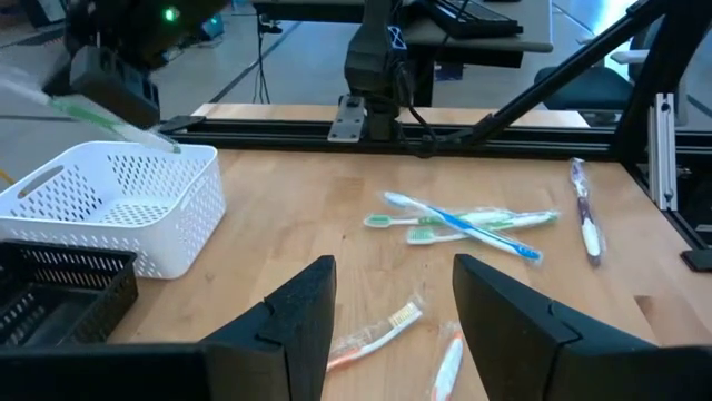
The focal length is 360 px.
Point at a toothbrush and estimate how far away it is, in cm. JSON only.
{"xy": [396, 199], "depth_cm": 46.7}
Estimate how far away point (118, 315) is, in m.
0.333
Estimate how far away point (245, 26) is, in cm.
480.2
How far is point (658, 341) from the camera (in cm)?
30.8
